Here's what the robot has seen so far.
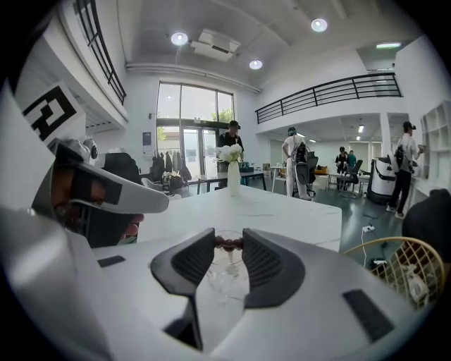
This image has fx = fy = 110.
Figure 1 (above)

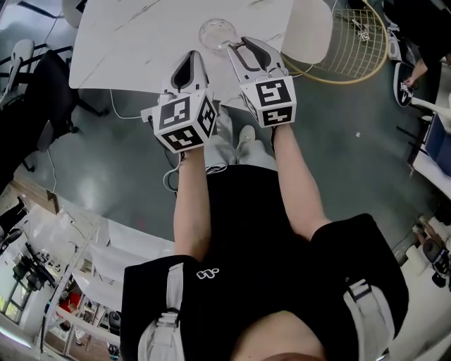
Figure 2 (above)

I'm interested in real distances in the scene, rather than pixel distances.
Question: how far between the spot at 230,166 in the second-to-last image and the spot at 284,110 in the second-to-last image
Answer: 15.2 ft.

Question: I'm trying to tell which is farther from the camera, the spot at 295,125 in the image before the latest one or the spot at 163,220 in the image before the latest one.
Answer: The spot at 295,125 in the image before the latest one.

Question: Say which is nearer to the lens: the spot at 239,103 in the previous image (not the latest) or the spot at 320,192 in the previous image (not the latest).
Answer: The spot at 320,192 in the previous image (not the latest).

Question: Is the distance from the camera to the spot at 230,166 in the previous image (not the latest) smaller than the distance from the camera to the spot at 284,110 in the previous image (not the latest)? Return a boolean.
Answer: True

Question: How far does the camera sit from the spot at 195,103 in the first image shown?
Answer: 12.4 ft.

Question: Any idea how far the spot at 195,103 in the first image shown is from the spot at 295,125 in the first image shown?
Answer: 13.5 ft.

